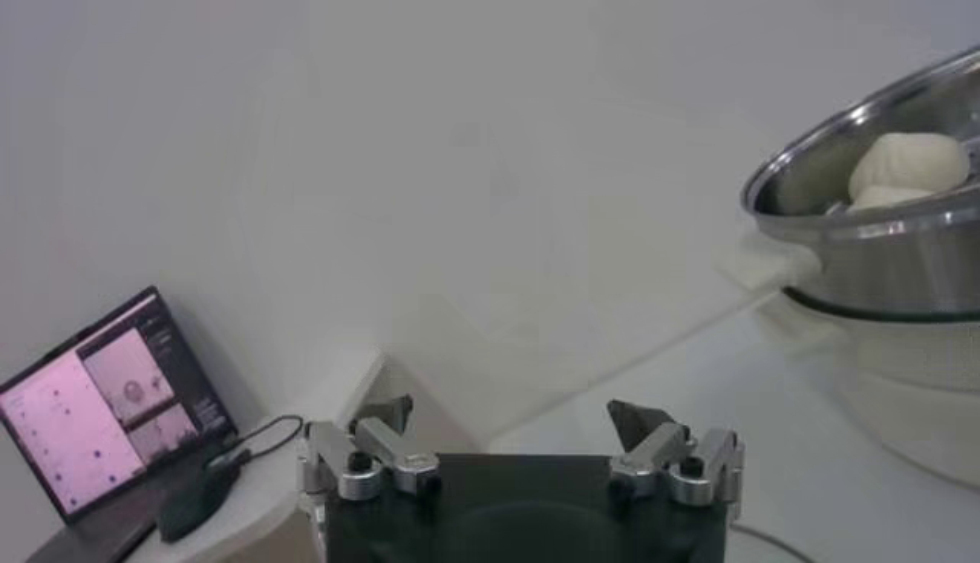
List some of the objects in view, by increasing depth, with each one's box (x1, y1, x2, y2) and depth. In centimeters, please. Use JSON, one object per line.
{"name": "metal steamer pot", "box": [741, 47, 980, 323], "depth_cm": 27.3}
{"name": "white steamed bun", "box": [848, 133, 971, 203], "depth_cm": 37.6}
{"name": "black computer mouse", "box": [156, 450, 250, 543], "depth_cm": 49.8}
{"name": "laptop", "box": [0, 288, 236, 563], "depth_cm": 75.4}

